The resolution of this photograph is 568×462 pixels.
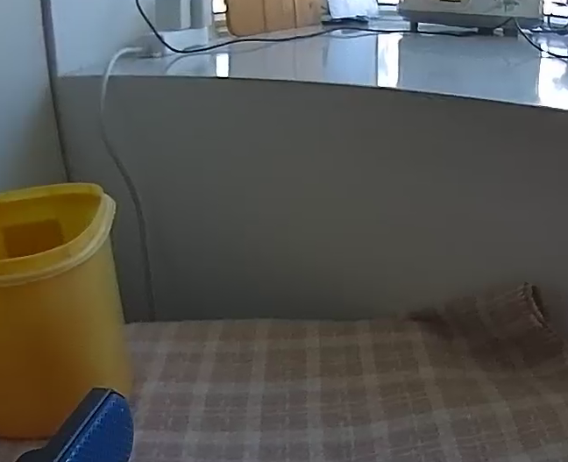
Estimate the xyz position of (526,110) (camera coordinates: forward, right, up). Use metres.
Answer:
(0.324, 0.158, 0.080)

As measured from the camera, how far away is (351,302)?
47.1 centimetres

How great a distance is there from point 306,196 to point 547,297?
21.3 cm

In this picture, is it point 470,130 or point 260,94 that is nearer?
point 470,130

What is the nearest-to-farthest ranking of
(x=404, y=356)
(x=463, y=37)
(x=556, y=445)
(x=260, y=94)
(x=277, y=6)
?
(x=556, y=445) < (x=404, y=356) < (x=260, y=94) < (x=463, y=37) < (x=277, y=6)

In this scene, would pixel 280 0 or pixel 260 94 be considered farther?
pixel 280 0

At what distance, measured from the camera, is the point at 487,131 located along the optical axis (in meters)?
0.345

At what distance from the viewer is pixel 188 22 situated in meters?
0.695

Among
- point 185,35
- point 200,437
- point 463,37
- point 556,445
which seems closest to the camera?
point 556,445

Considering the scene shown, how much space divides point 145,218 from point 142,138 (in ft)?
0.308

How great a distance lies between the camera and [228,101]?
465mm

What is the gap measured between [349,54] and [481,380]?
37.3cm

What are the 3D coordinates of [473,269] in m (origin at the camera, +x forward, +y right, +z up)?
(0.391, 0.143, -0.029)

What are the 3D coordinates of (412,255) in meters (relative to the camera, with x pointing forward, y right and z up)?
(0.419, 0.101, -0.019)

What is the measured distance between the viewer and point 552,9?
0.819m

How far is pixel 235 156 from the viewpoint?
0.483 m

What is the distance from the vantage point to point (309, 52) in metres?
0.588

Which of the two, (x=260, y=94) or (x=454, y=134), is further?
(x=260, y=94)

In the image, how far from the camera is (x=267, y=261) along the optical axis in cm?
50.8

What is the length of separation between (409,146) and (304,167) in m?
0.096

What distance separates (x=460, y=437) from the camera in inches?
11.90

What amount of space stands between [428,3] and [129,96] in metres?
0.501

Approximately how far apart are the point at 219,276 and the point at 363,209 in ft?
0.631
